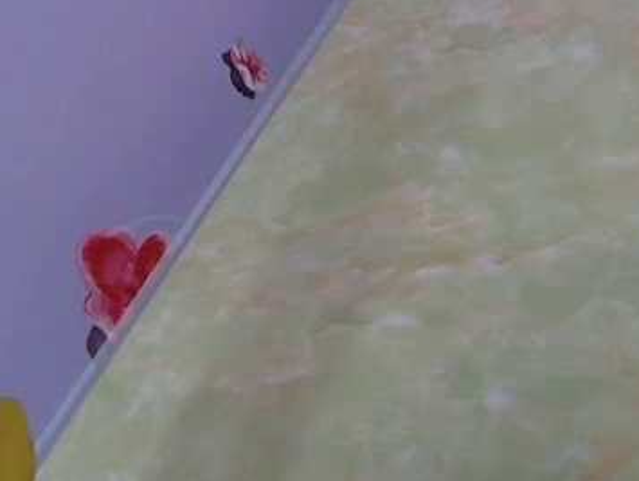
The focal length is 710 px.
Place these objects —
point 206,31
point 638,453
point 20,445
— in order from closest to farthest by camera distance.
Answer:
point 20,445 < point 638,453 < point 206,31

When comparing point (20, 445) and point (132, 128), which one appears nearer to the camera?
point (20, 445)

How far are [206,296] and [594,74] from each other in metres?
0.21

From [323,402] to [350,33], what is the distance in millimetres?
271

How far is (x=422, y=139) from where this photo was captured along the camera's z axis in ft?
1.15

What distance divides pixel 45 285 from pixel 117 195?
0.07m

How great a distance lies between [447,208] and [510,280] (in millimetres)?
53

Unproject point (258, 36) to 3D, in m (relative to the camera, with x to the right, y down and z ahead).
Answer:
(-0.046, -0.153, 0.523)

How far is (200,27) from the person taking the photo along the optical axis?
47.8 centimetres

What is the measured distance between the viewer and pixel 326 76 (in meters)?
0.44

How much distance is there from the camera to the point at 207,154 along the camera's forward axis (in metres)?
0.49

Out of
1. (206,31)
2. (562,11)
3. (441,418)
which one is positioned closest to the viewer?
(441,418)

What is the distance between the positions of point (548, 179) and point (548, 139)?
0.03 metres

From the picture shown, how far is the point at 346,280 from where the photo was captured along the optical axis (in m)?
0.31

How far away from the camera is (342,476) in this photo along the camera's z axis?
250mm

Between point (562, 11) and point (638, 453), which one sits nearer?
point (638, 453)

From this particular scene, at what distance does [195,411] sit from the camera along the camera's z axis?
0.985 feet

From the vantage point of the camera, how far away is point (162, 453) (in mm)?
294

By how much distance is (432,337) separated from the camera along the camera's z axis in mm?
270

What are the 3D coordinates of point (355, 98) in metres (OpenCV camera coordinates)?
(0.021, -0.083, 0.404)

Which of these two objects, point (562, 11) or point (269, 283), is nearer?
point (269, 283)

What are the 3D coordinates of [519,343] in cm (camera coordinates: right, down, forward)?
(7.1, 3.6, 25.1)

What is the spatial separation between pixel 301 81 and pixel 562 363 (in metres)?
0.27
